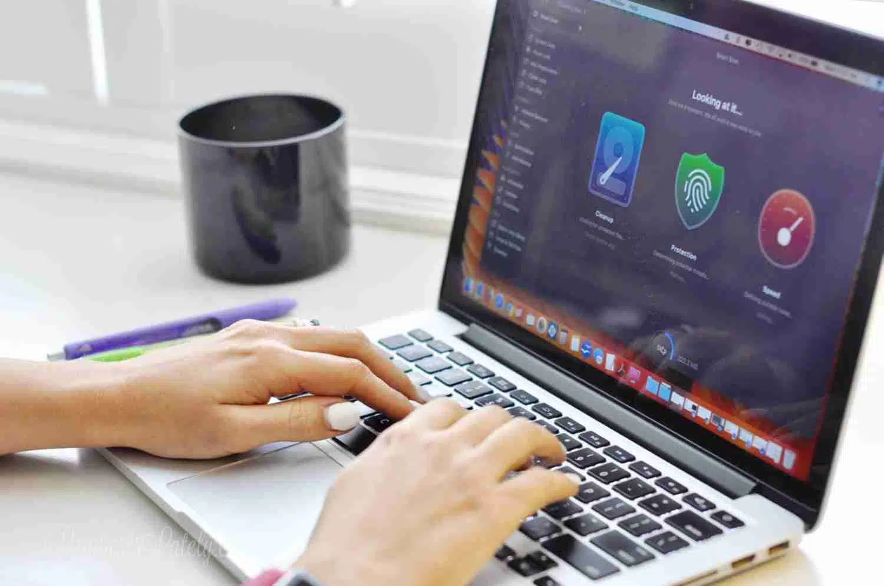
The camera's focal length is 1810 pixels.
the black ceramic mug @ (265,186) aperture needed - 8.9 centimeters
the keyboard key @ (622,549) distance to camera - 73.8 centimeters
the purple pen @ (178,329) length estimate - 13.2 centimeters
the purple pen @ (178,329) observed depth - 94.2 centimeters
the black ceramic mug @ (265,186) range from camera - 98.3 centimeters
